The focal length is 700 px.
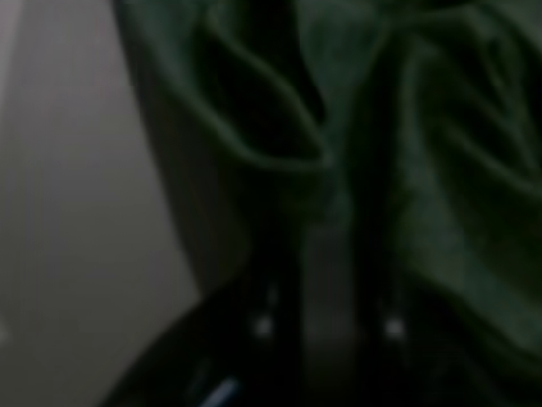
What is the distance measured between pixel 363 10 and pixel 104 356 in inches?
4.01

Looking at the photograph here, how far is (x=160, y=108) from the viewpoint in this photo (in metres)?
0.172

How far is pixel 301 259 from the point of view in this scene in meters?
0.103

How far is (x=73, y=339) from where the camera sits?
0.526 feet

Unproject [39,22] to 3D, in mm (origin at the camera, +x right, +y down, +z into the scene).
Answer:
(-53, -41, 173)

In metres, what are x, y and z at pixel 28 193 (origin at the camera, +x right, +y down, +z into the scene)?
(-0.055, -0.002, 0.166)

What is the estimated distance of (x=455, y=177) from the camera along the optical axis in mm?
166

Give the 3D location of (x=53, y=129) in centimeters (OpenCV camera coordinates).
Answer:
(-5.0, -1.6, 16.9)

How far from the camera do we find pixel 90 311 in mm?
162

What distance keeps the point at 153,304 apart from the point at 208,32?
0.063 meters

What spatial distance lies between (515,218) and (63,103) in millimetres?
109

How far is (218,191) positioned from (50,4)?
5.8 centimetres

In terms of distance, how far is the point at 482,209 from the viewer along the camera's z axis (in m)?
0.165

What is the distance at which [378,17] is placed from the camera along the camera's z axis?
0.577 ft

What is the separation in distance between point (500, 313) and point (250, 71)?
80 millimetres

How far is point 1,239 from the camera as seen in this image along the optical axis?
163 mm

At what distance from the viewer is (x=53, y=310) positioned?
16.1 centimetres
